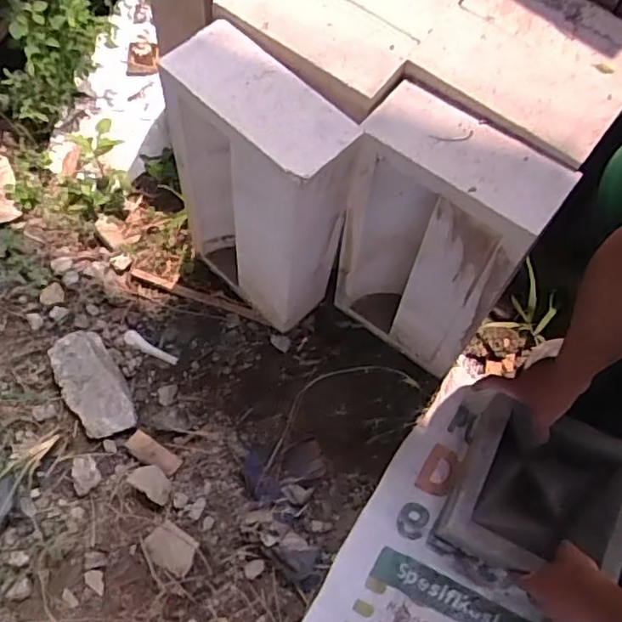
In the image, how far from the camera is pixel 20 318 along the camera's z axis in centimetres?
90.6

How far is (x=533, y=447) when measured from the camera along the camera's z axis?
2.530 ft

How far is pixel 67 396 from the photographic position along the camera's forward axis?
85.2cm

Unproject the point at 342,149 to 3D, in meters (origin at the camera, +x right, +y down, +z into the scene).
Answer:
(0.030, -0.154, 0.576)

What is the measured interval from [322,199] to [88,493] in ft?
1.74

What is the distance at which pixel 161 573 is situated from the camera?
80.4 centimetres

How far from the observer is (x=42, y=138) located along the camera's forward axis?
3.179 feet

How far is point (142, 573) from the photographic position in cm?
80.4

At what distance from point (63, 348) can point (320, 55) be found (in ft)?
1.76

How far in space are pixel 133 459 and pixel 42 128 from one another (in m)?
0.54

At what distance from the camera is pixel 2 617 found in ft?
2.54

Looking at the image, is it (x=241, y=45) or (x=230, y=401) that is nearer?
(x=241, y=45)

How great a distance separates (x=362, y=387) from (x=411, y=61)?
465 millimetres

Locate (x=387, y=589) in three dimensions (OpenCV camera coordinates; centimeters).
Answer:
(9.8, 35.9, 77.9)

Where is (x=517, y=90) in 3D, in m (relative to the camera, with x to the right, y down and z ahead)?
(0.204, -0.218, 0.596)

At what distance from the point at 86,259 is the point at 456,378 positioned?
59.4 centimetres

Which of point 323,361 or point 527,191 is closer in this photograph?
point 527,191

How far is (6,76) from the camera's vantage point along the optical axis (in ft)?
2.97

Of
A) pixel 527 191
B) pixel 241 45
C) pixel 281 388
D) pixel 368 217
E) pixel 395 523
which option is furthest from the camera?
pixel 281 388

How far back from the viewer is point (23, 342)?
89.6cm

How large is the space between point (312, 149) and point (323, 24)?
0.15 metres

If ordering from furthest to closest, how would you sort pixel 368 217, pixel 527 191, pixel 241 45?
pixel 368 217 → pixel 241 45 → pixel 527 191

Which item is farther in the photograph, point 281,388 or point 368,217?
point 281,388
